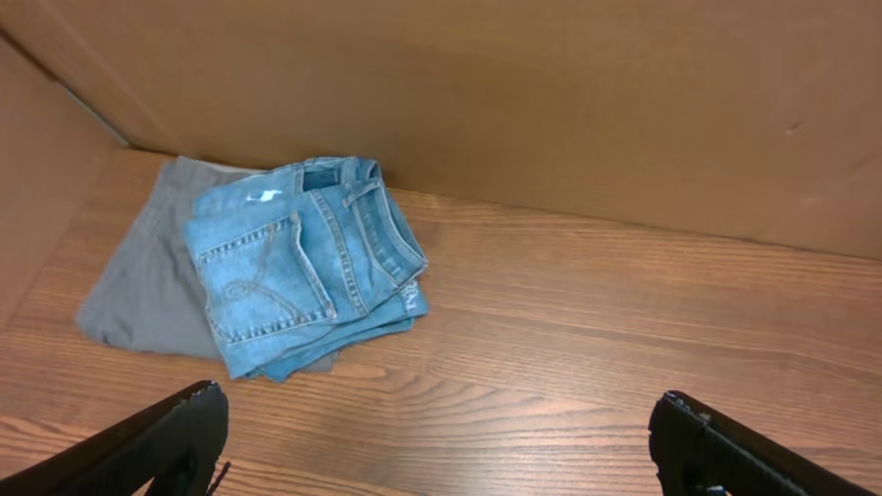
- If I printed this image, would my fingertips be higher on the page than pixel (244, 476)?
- Yes.
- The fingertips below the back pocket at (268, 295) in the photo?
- Yes.
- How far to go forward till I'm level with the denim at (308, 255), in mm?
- I'd say 372 mm.
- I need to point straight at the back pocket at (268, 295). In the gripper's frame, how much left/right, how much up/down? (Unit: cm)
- You'd move 19.1 cm left and 18.7 cm down.
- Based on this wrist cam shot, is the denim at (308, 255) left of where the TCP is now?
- Yes.
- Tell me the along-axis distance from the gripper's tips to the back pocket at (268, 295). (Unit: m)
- About 0.342 m, forward only.
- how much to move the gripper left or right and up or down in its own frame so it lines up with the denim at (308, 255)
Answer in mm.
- Move 151 mm left and 153 mm down.
